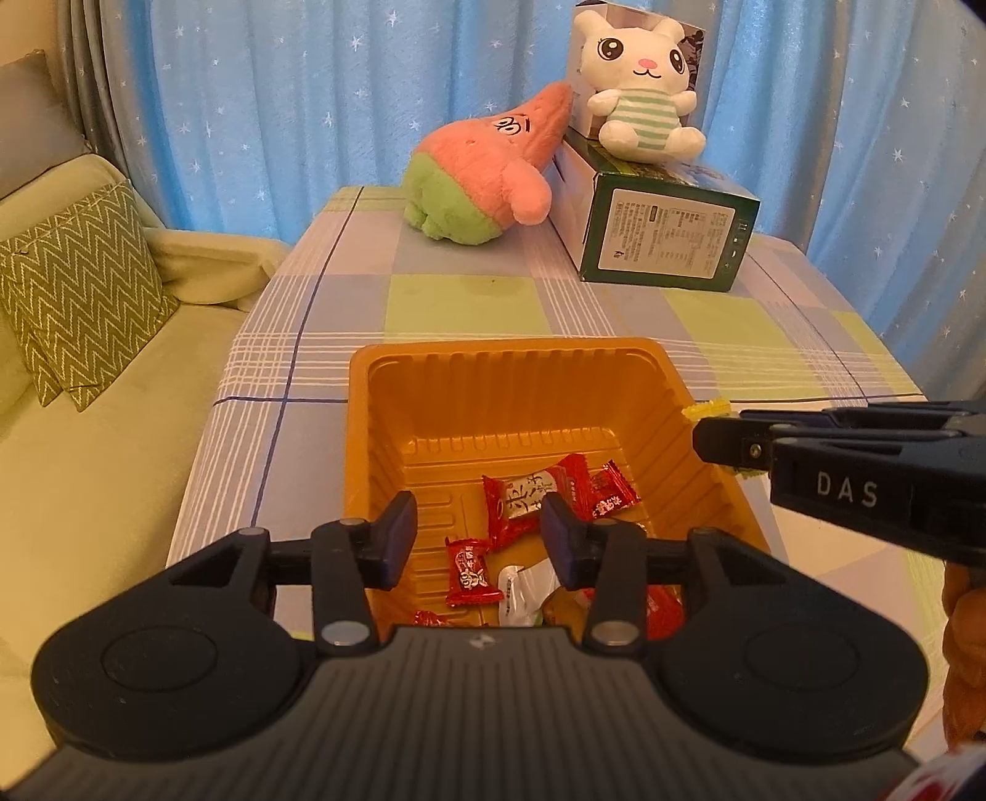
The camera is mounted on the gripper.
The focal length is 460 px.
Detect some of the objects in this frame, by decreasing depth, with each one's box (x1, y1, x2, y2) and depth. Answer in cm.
1. pink starfish plush toy: [402, 81, 572, 245]; 45.2 cm
2. green cardboard box: [545, 129, 759, 291]; 43.5 cm
3. white plush toy: [574, 10, 706, 163]; 36.4 cm
4. orange plastic basket: [345, 338, 767, 635]; 30.9 cm
5. red candy packet: [592, 460, 640, 518]; 29.1 cm
6. red candy packet: [483, 453, 593, 550]; 26.1 cm
7. red candy packet: [446, 539, 504, 607]; 23.4 cm
8. white candy wrapper: [498, 559, 561, 627]; 22.3 cm

